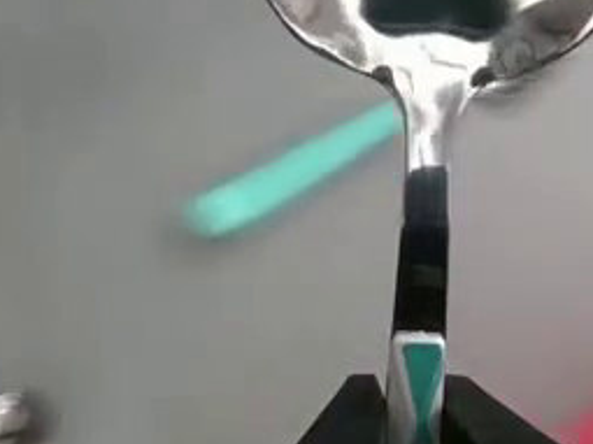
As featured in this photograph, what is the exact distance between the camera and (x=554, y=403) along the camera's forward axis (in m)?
0.303

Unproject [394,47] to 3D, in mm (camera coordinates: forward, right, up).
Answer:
(83, 11, 19)

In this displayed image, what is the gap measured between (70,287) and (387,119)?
148 mm

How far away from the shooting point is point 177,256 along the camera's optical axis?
311 mm

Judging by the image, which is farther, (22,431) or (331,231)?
(331,231)

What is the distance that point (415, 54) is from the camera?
0.083 meters

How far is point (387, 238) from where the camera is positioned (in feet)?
1.052

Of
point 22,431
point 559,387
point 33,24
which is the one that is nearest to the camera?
point 22,431

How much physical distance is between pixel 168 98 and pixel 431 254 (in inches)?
10.95

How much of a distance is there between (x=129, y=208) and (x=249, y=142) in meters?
0.058

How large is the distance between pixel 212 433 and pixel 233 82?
0.494 feet

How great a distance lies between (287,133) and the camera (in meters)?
0.333

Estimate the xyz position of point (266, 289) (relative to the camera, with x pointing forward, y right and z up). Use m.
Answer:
(0.310, -0.012, -0.028)

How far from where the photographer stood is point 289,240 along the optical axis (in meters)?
0.317

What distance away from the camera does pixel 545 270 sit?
0.321 m

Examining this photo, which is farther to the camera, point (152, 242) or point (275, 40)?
point (275, 40)

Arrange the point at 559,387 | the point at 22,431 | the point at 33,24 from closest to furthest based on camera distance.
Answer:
the point at 22,431 → the point at 559,387 → the point at 33,24

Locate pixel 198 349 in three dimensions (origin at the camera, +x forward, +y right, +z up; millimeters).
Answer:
(300, -38, -51)

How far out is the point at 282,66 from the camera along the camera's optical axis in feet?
1.126

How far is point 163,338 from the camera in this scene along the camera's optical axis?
30.0cm

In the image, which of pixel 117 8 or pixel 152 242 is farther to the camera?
pixel 117 8
